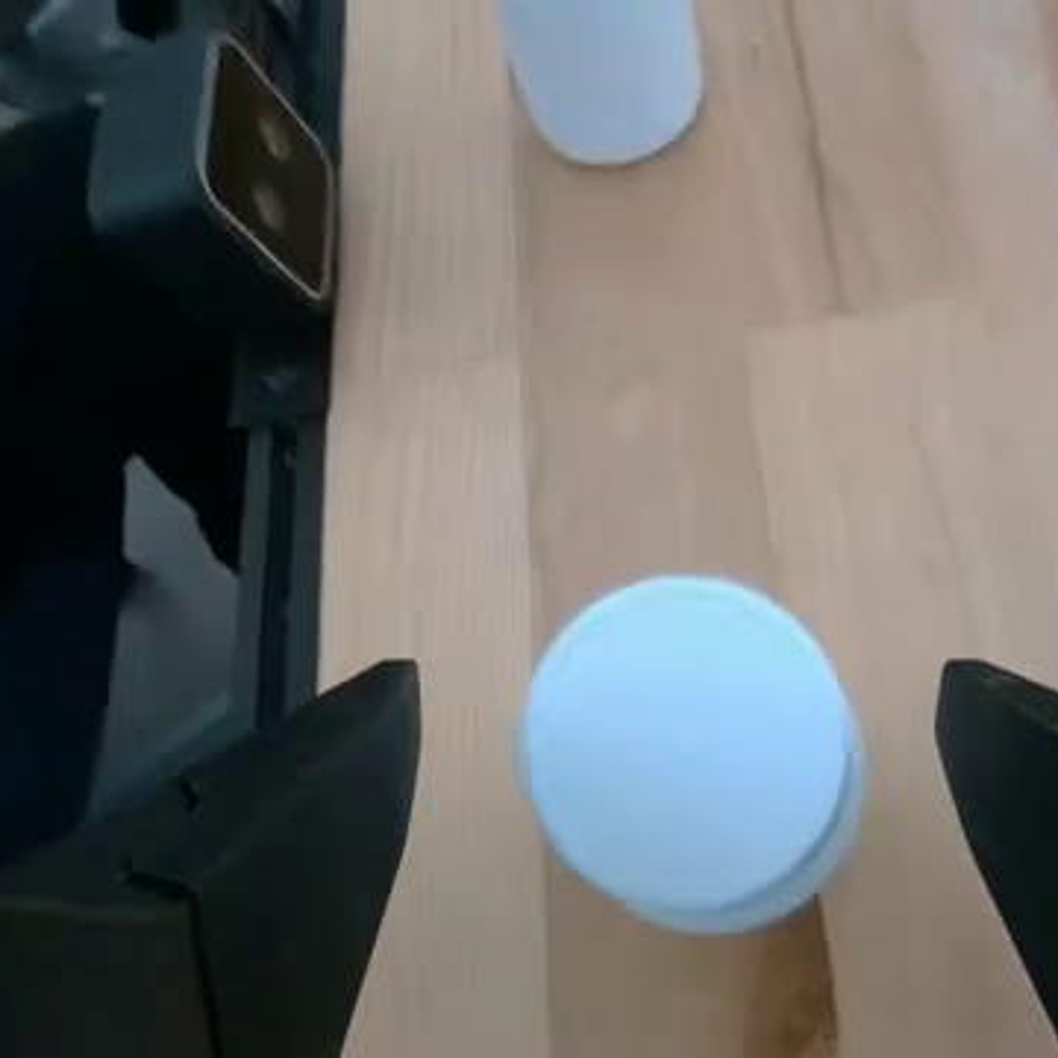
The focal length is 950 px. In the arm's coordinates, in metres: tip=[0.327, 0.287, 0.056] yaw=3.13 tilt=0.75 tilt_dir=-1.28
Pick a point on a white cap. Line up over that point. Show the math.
White cap: at (689, 747)
Going straight down, the gripper lands at: (675, 693)
Error right in the picture ≈ 0.003 m
Error up in the picture ≈ -0.008 m
Picture right, in the arm's axes = (cos(yaw), sin(yaw)) = (cos(3.13), sin(3.13)) = (-1.000, 0.012)
Picture up, in the arm's axes = (-sin(yaw), cos(yaw)) = (-0.012, -1.000)
Move = error right · picture right + error up · picture up = 0.003 · (-1.000, 0.012) + (-0.008) · (-0.012, -1.000) = (-0.003, 0.008) m
Target = tip + move = (0.327, 0.287) + (-0.003, 0.008) = (0.324, 0.295) m
Length of the move = √((-0.003)² + 0.008²) = 0.009 m
Lined up already (within 0.02 m)? 0.009 < 0.02, so yes
